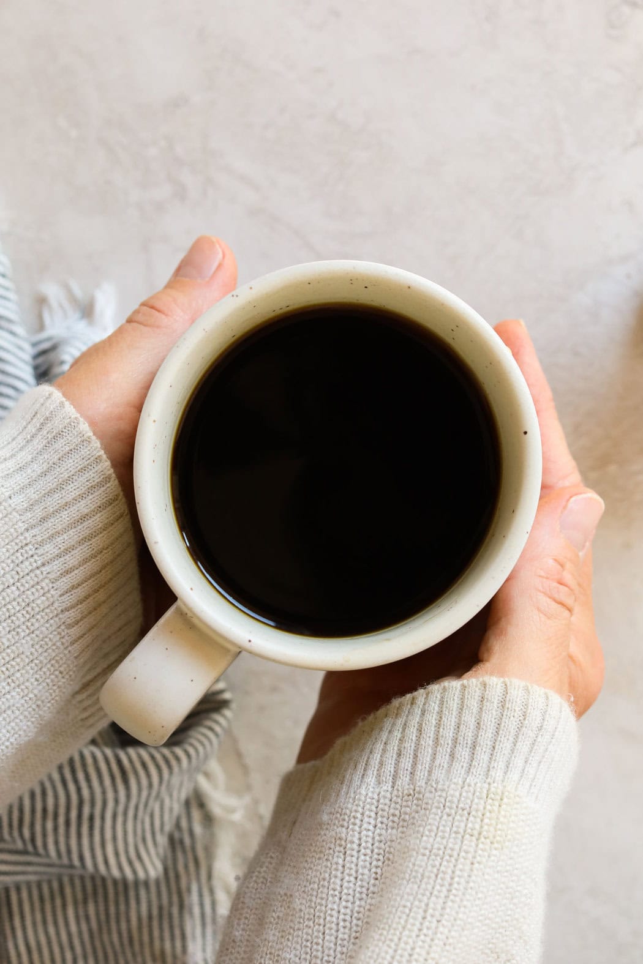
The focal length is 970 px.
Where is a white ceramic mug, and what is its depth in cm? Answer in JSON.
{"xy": [216, 616], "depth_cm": 20.5}
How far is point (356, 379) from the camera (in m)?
0.235
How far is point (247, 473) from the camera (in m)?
0.236
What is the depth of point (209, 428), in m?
0.233
